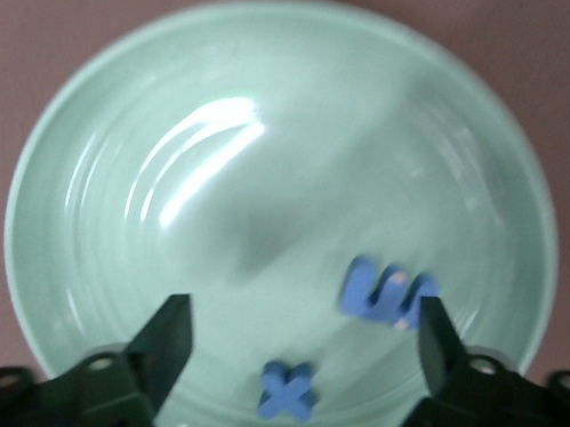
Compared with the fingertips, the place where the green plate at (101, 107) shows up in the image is higher.
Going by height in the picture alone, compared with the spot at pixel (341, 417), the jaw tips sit higher.
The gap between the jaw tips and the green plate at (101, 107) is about 0.109 meters.
